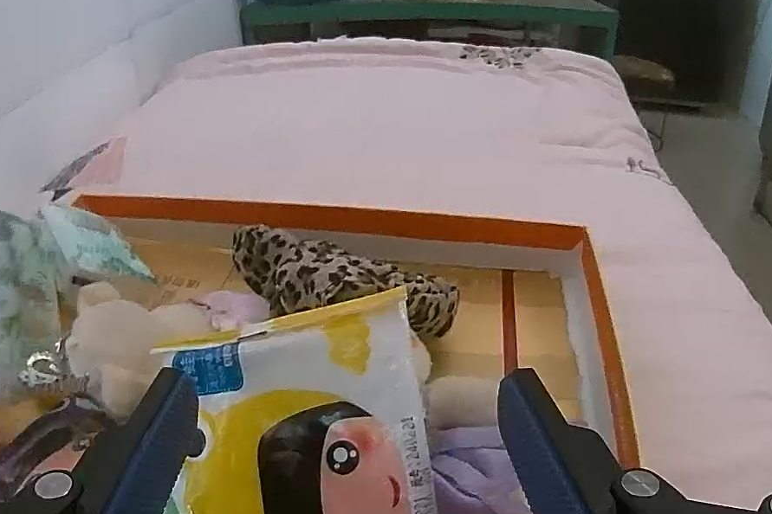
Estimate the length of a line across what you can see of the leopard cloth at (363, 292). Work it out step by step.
Actual size: about 10.1 cm
Edge pixels: (233, 263), (457, 314)
Apparent size = sqrt((457 - 233)^2 + (314 - 263)^2) = 230 px
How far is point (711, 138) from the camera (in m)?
1.71
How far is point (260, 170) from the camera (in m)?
0.39
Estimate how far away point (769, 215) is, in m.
1.22
